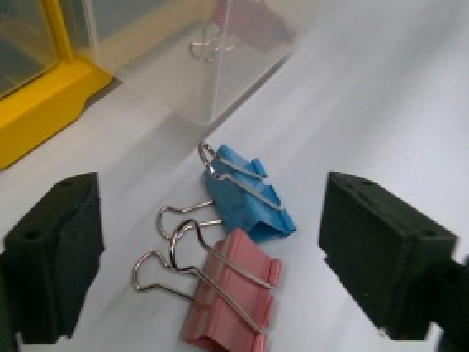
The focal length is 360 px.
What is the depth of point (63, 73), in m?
0.18
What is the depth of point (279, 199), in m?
0.17
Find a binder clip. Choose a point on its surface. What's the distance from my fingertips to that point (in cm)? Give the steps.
Where the fingertips would meet: at (221, 203), depth ≈ 11.2 cm
Binder clip: at (227, 321), depth ≈ 12.1 cm
Ahead = object depth − fingertip depth = 12.1 − 11.2 = 0.9 cm
Right of the fingertips ≈ 0.3 cm
Down from the fingertips ≈ 4.0 cm
Straight-line distance = √(ahead² + right² + down²) = √(0.9² + 0.3² + 4.0²) = 4.1 cm
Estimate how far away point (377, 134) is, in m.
0.20
